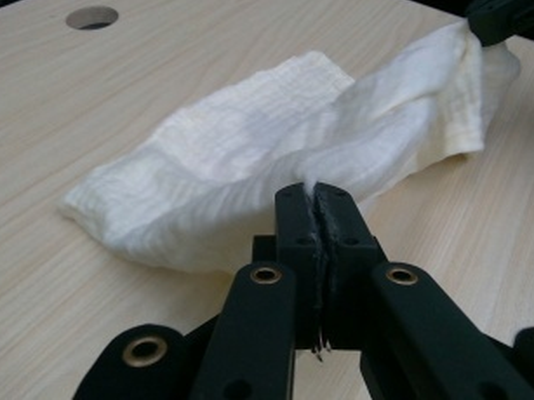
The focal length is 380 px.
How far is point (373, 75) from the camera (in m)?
0.209
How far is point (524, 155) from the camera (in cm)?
27.7
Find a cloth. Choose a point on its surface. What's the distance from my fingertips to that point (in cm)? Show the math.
Where the fingertips would meet: pixel (308, 216), depth: about 11.4 cm
Cloth: pixel (273, 148), depth: about 24.7 cm
Forward = object depth - fingertip depth = 24.7 - 11.4 = 13.3 cm
Right of the fingertips: about -1.1 cm
Down from the fingertips: about -3.5 cm
Total distance = sqrt(forward^2 + right^2 + down^2) = sqrt(13.3^2 + (-1.1)^2 + (-3.5)^2) = 13.8 cm
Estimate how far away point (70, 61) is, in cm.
32.3
